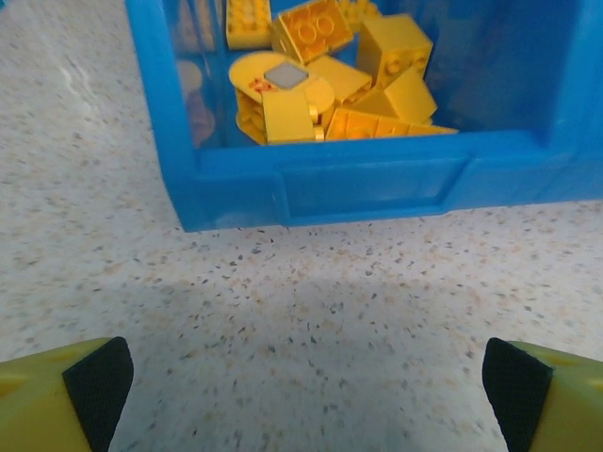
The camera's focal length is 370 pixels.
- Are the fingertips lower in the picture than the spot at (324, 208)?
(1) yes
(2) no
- (1) yes
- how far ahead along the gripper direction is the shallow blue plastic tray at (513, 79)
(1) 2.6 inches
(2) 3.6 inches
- (2) 3.6 inches
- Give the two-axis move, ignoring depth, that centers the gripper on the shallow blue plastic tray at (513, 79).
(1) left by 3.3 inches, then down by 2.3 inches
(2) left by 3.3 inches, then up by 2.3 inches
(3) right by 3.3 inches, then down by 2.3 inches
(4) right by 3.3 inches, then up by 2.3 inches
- (4) right by 3.3 inches, then up by 2.3 inches
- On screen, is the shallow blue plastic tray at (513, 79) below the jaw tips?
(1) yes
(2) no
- (2) no
